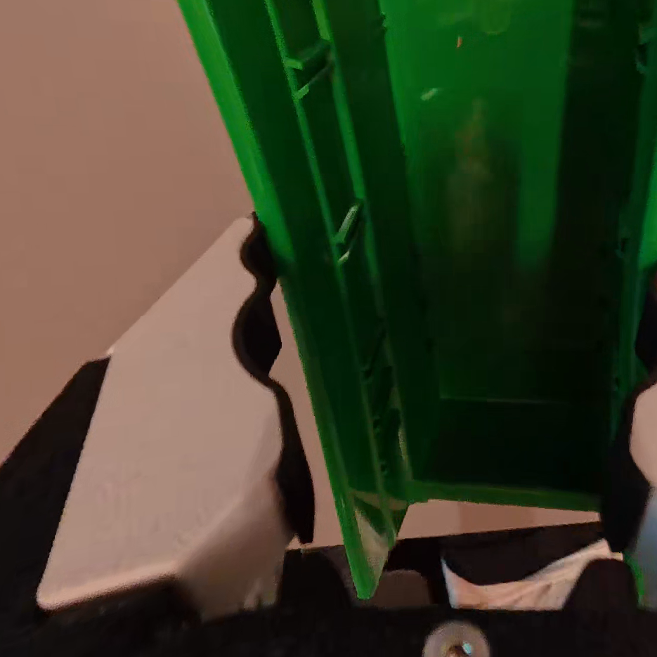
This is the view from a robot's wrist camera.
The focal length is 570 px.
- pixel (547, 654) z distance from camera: 5.0cm
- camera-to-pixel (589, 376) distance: 21.3cm
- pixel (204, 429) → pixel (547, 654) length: 5.1cm
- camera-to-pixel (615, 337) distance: 14.9cm
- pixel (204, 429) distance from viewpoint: 8.4cm
